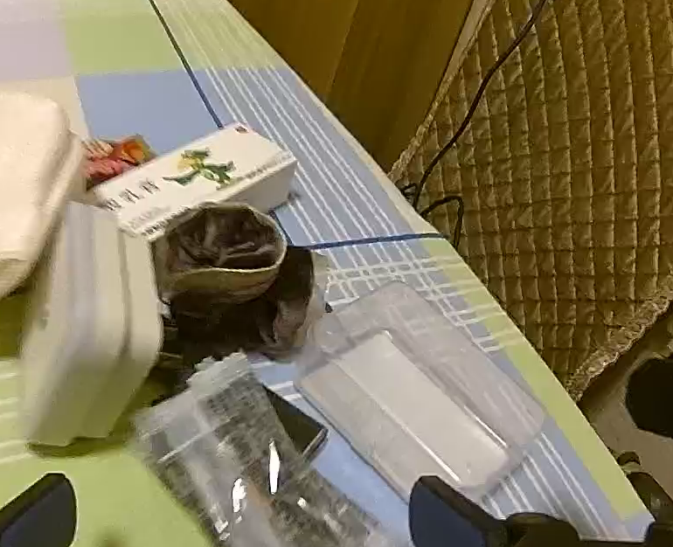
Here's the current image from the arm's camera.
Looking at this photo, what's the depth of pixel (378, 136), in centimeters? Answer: 97.9 centimeters
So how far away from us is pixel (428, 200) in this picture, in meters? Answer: 0.875 meters
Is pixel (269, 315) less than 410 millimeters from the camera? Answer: yes
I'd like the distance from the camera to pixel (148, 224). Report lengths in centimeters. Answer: 24.9 centimeters
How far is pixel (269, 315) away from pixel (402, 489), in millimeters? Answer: 80 millimeters
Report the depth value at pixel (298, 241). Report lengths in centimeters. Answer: 31.2 centimeters
